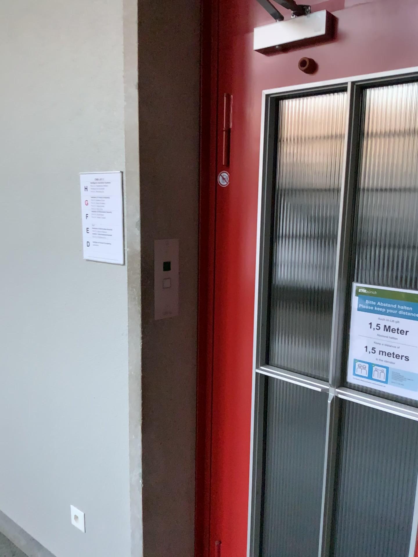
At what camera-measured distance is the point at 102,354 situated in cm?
165

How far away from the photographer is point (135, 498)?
156 cm

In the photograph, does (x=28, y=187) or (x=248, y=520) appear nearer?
(x=248, y=520)

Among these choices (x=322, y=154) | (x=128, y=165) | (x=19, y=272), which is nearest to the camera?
(x=128, y=165)

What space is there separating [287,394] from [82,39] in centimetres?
196

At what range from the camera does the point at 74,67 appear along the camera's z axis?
1.56m

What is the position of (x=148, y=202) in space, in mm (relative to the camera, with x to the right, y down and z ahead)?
(-184, -215, 1424)

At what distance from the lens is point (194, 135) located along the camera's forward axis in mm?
1511

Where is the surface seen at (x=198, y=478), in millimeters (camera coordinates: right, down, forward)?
(-37, 766, 1723)

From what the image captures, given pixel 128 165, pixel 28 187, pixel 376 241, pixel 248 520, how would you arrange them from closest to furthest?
pixel 128 165
pixel 248 520
pixel 28 187
pixel 376 241

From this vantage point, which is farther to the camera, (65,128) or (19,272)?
(19,272)

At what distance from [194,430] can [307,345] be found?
3.38 ft

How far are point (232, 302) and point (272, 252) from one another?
538mm

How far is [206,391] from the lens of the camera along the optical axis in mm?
1685

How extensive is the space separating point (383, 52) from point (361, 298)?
642 millimetres

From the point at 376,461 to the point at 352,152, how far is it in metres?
3.34

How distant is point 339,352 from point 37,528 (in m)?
1.67

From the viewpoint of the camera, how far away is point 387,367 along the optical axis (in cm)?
130

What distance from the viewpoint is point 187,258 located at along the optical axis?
1.56 meters

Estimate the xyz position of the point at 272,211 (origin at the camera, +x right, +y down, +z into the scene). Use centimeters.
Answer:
(28, -27, 207)

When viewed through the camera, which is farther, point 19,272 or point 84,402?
point 19,272

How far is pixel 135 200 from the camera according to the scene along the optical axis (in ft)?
4.64

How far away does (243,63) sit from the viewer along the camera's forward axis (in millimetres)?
1425
